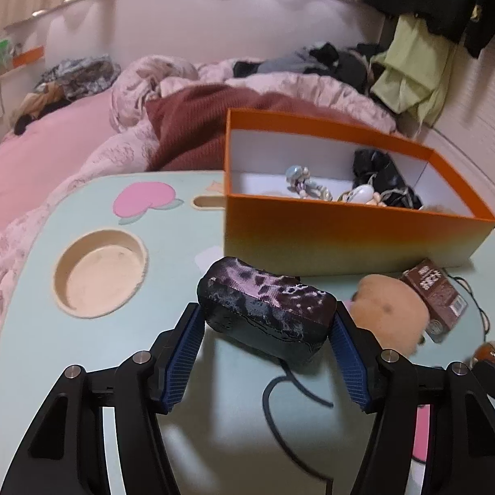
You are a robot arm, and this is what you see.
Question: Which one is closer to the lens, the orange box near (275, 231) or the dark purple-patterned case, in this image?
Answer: dark purple-patterned case

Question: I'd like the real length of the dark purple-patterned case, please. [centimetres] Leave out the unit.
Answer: 5.9

